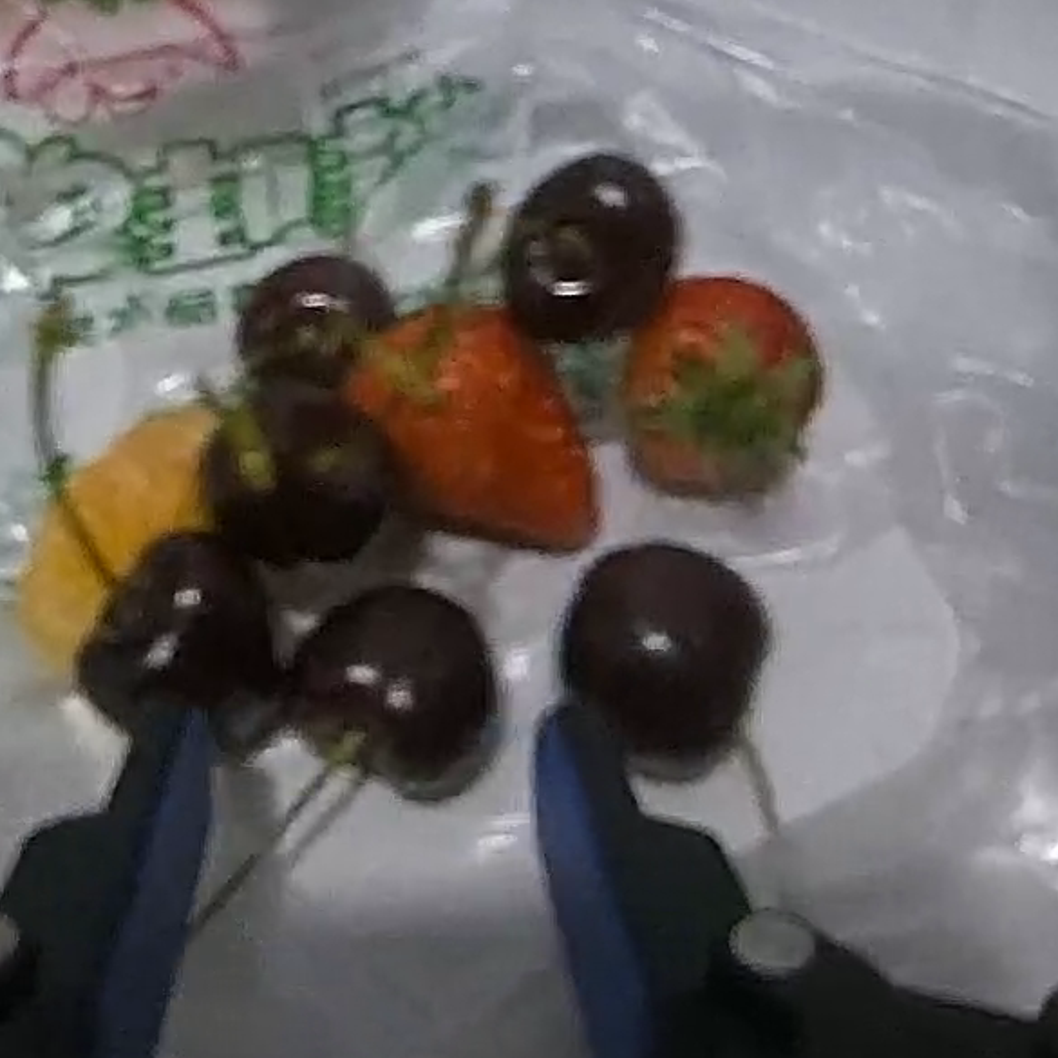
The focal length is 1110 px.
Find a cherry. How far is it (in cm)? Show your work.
Location: (391, 686)
Opposite edges: (305, 638), (497, 732)
Apparent size = √((497 − 305)² + (732 − 638)²) = 214 px
Physical size ≈ 2.6 cm
Depth = focal length × physical size ÷ apparent size = 1110 × 2.6 ÷ 214 = 13.5 cm
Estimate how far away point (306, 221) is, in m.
0.233
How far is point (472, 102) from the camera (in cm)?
24.0
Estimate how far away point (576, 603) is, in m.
0.135
